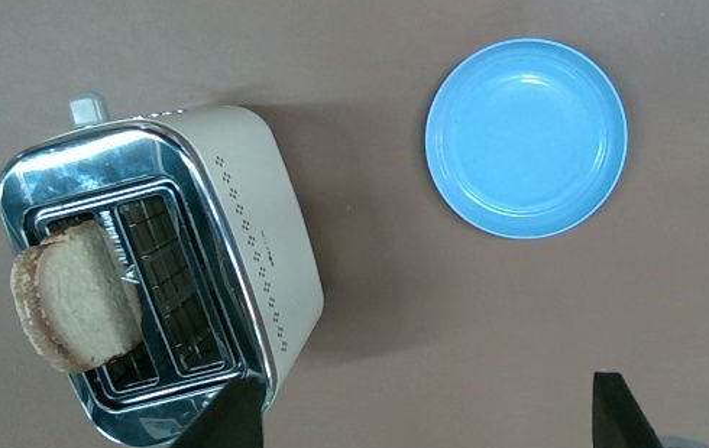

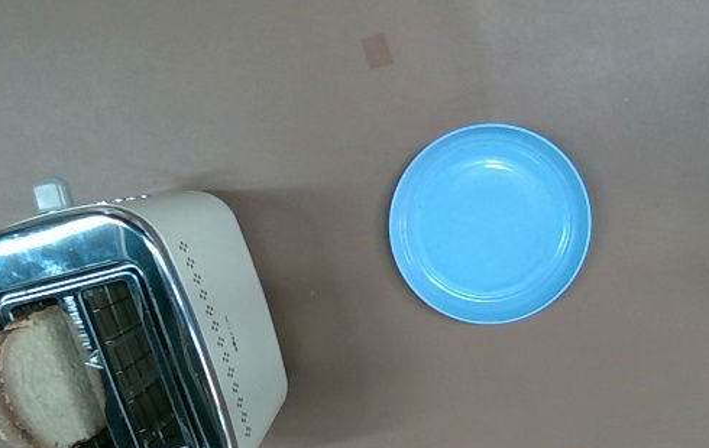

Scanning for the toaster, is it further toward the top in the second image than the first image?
no
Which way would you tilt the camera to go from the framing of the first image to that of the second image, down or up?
up
